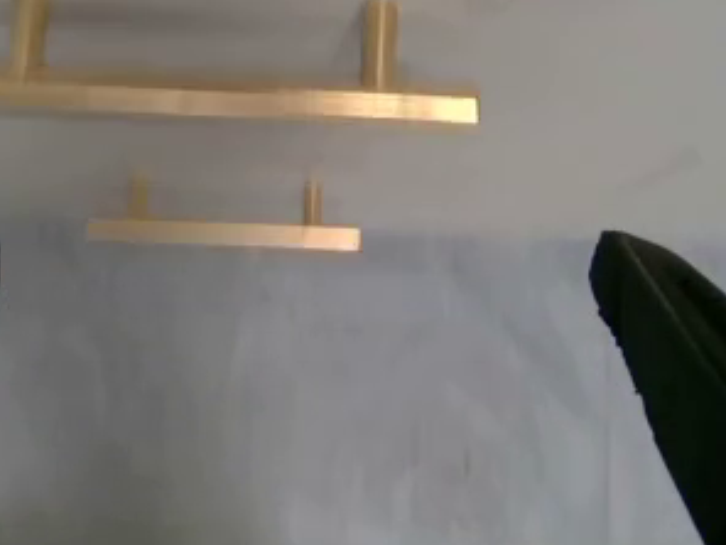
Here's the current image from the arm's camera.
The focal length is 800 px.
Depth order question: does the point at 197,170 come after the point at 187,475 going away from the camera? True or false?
False.
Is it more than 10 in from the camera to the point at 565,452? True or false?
True.
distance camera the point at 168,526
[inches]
25.7 in.
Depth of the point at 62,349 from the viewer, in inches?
24.6 in.
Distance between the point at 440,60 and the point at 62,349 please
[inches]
17.4 in.
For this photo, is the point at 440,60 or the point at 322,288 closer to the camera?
The point at 440,60.
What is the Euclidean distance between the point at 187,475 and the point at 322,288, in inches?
7.5 in.
